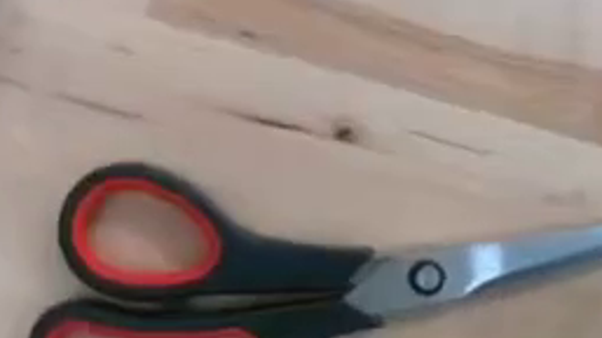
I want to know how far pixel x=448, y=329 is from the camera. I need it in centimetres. 23 cm
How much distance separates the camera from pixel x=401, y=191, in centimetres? 23 cm
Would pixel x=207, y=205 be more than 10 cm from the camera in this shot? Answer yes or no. yes
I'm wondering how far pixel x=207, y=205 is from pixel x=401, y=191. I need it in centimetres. 6 cm
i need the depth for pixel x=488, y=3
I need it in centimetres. 23 cm
